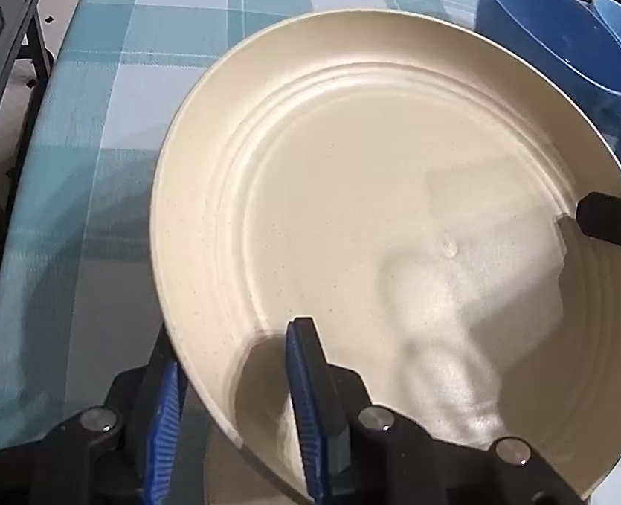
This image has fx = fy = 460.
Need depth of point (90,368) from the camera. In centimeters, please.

I'd say 19.0 centimeters.

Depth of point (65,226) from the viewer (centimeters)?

It's roughly 21.5 centimeters from the lens.

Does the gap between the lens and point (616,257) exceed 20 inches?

no

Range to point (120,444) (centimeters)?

The camera is 7.3 centimeters from point (120,444).

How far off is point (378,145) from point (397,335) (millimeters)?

Estimated: 71 millimeters.

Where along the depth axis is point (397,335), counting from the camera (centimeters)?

Looks like 14.7 centimeters.

